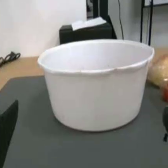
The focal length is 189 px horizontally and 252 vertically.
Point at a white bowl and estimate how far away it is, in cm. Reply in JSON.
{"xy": [96, 85], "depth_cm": 31.5}
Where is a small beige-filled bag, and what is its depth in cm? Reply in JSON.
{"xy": [165, 69], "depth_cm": 47.0}
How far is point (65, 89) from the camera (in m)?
0.33
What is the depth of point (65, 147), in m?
0.34
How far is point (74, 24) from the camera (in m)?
0.77
